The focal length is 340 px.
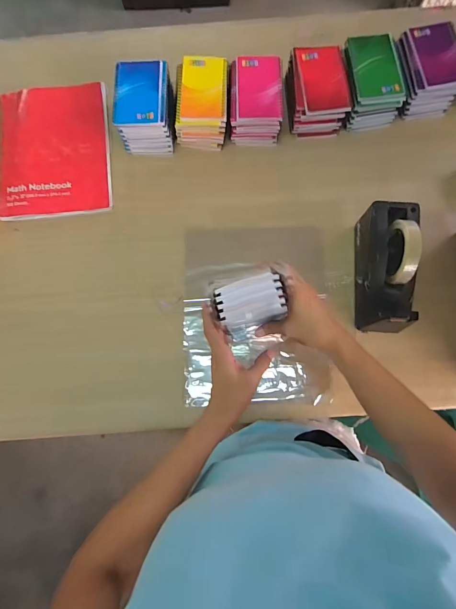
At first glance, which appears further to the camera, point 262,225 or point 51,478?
point 51,478

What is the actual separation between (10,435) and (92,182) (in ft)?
1.622

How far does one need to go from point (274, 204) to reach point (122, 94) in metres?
0.342

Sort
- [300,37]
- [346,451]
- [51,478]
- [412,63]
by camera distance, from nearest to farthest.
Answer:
[346,451]
[412,63]
[300,37]
[51,478]

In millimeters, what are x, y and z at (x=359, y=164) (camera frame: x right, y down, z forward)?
(253, -269, 650)

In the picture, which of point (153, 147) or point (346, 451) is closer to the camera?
point (346, 451)

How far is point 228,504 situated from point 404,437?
243 mm

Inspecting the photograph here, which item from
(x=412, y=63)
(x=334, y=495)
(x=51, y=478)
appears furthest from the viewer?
(x=51, y=478)

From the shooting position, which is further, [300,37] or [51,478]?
[51,478]

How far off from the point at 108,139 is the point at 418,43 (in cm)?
62.9

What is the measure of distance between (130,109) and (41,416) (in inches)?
23.43

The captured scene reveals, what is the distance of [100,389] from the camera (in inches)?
27.92

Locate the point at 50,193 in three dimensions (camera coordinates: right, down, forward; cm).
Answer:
(-35.0, -21.7, 66.5)

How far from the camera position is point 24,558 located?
62.99 inches

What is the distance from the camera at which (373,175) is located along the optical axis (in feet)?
2.117

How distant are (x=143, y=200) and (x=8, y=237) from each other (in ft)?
0.915

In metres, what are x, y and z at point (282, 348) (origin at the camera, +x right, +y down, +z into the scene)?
(0.098, 0.079, 0.607)

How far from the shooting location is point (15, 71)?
80.4cm

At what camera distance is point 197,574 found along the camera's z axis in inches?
7.93

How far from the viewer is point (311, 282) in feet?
2.073

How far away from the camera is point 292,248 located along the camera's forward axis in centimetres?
64.5

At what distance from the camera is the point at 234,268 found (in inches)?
25.20

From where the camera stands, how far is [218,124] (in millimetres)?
627
